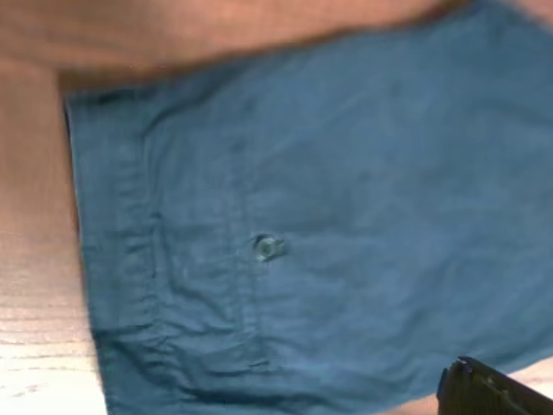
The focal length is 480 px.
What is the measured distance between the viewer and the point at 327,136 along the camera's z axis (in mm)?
335

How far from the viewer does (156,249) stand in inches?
10.83

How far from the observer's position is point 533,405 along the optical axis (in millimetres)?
76

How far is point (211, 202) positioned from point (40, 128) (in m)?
0.110

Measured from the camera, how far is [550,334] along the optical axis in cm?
42.1

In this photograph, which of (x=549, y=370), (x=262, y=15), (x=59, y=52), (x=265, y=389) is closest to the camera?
(x=59, y=52)

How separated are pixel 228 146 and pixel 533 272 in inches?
11.13

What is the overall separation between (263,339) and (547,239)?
275 mm

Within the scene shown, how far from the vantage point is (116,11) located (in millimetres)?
289

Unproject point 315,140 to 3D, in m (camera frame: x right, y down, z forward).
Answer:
(0.025, -0.045, 0.330)

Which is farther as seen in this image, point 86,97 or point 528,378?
point 528,378

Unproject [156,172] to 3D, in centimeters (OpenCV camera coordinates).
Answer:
(-7.2, -2.1, 27.9)

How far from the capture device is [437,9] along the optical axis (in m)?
0.404

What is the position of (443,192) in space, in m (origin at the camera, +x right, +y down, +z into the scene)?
(0.124, -0.011, 0.378)

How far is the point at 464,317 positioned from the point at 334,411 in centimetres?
12.7

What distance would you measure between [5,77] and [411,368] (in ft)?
1.058

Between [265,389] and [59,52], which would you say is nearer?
[59,52]

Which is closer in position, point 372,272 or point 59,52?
point 59,52

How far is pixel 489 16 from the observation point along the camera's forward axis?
401 millimetres

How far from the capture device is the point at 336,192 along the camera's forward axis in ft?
1.091

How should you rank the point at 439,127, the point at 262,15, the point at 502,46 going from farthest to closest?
1. the point at 502,46
2. the point at 439,127
3. the point at 262,15

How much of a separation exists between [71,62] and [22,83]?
0.102 ft

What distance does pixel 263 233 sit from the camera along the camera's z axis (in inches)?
12.06
